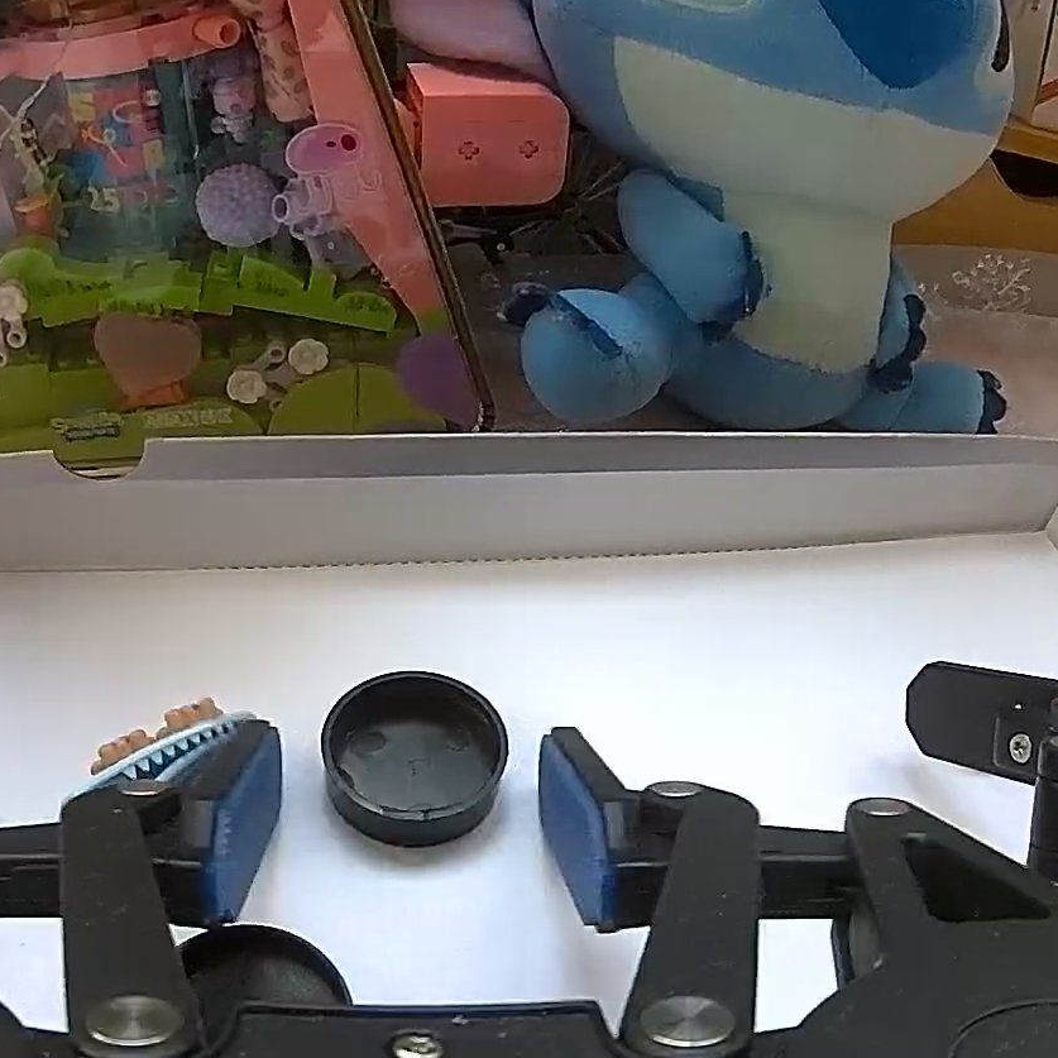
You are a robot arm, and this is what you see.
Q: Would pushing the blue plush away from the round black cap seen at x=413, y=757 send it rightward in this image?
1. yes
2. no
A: 1.
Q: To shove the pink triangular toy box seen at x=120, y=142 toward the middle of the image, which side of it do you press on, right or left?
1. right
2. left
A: 2.
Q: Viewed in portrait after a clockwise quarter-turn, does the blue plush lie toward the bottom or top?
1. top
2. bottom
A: 2.
